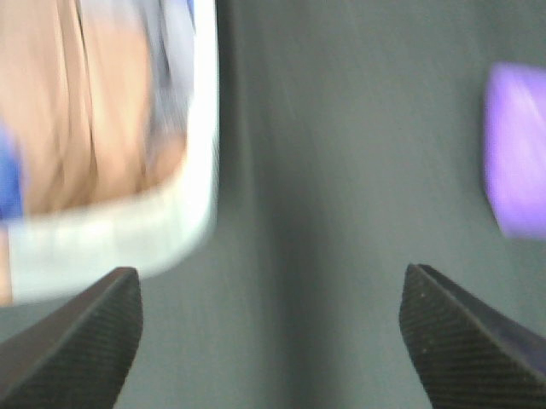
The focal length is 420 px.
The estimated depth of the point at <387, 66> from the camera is 17.0 inches.
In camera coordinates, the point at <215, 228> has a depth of 15.2 inches.
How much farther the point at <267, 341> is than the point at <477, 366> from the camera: 11.2 inches.
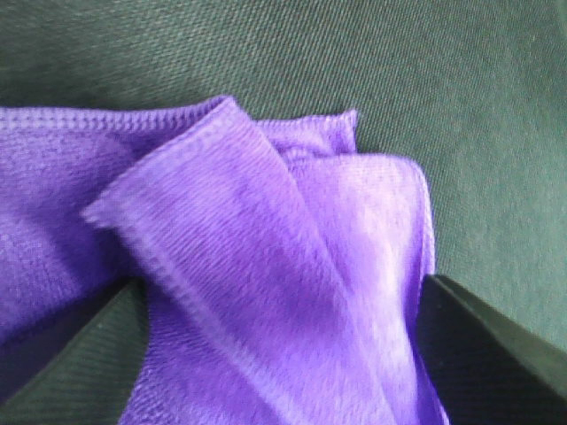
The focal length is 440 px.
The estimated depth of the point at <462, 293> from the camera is 4.2 inches.
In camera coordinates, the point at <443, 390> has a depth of 4.2 inches.
